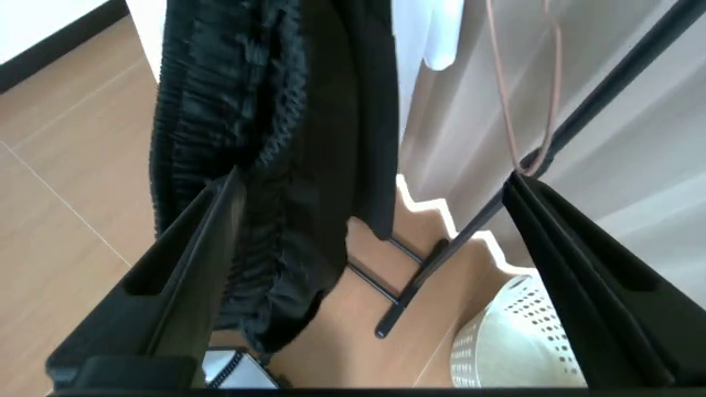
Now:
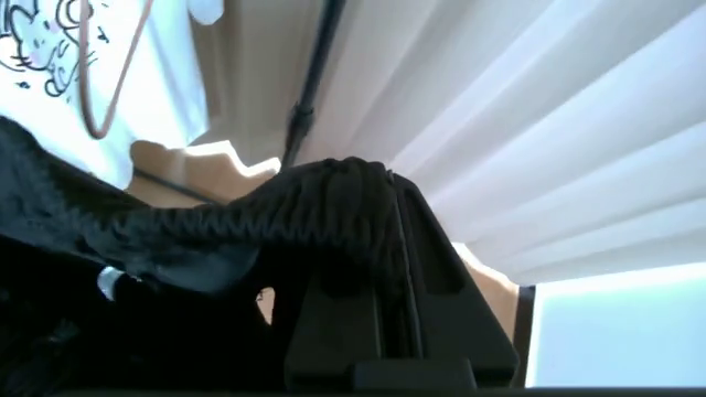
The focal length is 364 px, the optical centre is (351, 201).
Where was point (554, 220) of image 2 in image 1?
out of view
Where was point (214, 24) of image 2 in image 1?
[438, 70]
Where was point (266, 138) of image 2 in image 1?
[444, 179]
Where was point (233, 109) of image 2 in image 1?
[423, 147]
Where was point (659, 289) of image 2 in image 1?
out of view
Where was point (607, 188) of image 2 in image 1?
out of view
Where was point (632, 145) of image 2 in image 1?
out of view
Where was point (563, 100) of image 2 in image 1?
out of view
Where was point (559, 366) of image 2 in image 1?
out of view
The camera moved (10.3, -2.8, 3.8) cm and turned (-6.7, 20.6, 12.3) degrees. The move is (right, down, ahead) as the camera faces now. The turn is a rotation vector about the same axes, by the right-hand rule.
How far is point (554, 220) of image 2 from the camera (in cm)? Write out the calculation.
Match in image 1: out of view, so can't triangulate
Estimated depth ≈ 99.7 cm
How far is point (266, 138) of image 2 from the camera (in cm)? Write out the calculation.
Match in image 1: (444, 179)
Lens distortion: small
With the camera's turn undone = (444, 179) rotated by (6.7, -20.6, -12.3) degrees = (301, 131)
Disparity in x = 301 - 266 = 35 px
Pixels from centre = 301 - 351 = -50 px
Depth = (focal length × move right - pixels from centre × move ahead) / disparity = (364 × 10.3 - (-50) × 3.8) / 35 = (3749.2 - (-190)) / 35 = 3939.2 / 35 = 112.5 cm
